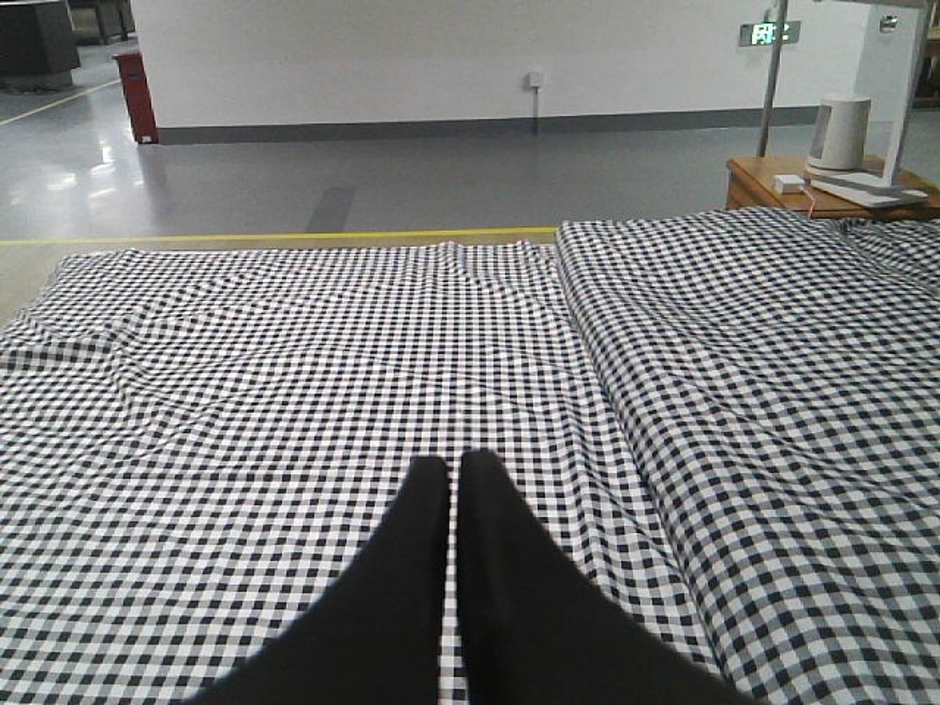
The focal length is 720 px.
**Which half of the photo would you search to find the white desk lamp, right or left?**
right

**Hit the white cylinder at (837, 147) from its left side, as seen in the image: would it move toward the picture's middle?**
no

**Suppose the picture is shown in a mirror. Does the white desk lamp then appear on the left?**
yes

